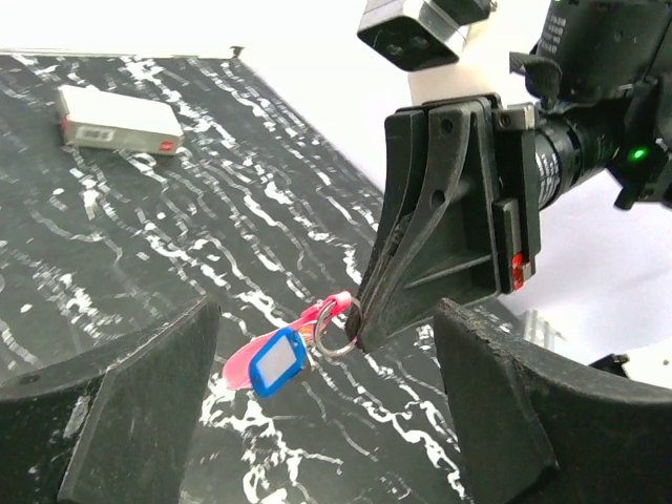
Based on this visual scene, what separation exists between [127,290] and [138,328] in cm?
3.7

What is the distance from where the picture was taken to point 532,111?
0.577 ft

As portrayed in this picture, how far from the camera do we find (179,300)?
0.365 m

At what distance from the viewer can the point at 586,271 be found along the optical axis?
68.7cm

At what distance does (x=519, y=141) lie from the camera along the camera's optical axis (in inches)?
7.44

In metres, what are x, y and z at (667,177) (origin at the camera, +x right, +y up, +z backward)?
(0.192, 0.044, -0.231)

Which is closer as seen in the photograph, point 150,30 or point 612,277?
point 150,30

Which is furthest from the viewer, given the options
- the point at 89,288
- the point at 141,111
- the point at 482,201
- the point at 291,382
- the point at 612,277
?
the point at 612,277

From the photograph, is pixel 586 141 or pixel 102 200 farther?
pixel 102 200

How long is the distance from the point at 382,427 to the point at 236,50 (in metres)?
0.743

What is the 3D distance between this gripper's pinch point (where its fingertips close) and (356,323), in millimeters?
58

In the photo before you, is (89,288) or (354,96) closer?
(89,288)

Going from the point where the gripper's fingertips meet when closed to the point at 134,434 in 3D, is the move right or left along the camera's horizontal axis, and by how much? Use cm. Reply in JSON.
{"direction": "left", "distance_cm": 3.9}

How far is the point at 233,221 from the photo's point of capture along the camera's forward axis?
0.472 meters

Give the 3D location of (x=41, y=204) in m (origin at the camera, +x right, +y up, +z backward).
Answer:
(-0.248, 0.044, -0.352)

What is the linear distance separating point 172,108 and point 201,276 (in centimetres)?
28.1

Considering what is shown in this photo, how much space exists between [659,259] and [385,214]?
63.6 centimetres

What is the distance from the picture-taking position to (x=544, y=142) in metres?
0.218

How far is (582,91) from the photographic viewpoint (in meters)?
0.216

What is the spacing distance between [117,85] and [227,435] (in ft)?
1.476

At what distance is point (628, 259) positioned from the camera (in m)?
0.651

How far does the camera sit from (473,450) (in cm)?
10.7

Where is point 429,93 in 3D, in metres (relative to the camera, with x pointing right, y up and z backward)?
(0.053, 0.084, -0.214)

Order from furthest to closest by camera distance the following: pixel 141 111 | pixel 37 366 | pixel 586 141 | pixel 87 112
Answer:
pixel 141 111
pixel 87 112
pixel 37 366
pixel 586 141

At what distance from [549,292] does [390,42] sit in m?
0.661

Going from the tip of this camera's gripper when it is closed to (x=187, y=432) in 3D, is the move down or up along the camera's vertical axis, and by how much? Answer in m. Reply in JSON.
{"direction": "down", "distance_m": 0.032}

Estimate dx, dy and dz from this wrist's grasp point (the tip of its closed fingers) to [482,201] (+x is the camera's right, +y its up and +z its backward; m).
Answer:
(0.076, 0.045, -0.048)
